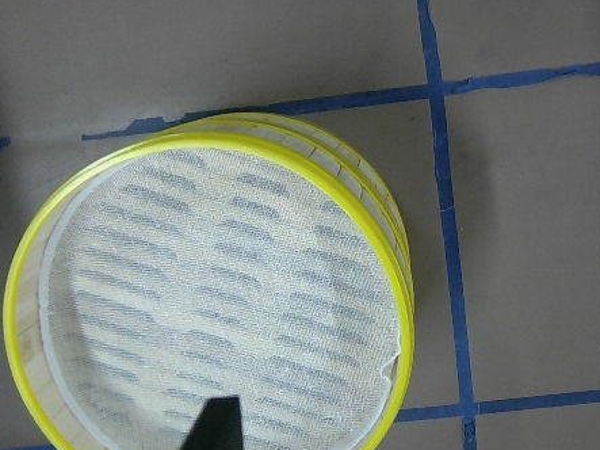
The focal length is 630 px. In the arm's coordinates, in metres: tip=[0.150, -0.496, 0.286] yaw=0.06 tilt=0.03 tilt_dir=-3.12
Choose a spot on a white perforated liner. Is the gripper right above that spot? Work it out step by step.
White perforated liner: pixel (203, 275)
Going straight down, the gripper lands at: (411, 216)
Error right in the picture ≈ -0.123 m
Error up in the picture ≈ -0.018 m
Picture right, in the arm's axes = (cos(yaw), sin(yaw)) = (cos(0.06), sin(0.06)) = (0.998, 0.060)
Picture up, in the arm's axes = (-sin(yaw), cos(yaw)) = (-0.060, 0.998)
Move = error right * picture right + error up * picture up = -0.123 * (0.998, 0.060) + (-0.018) * (-0.060, 0.998) = (-0.122, -0.025) m
Target = tip + move = (0.150, -0.496) + (-0.122, -0.025) = (0.028, -0.521) m
Distance to move = sqrt((-0.122)^2 + (-0.025)^2) = 0.125 m
Lined up (within 0.02 m)? 0.125 >= 0.02, so no
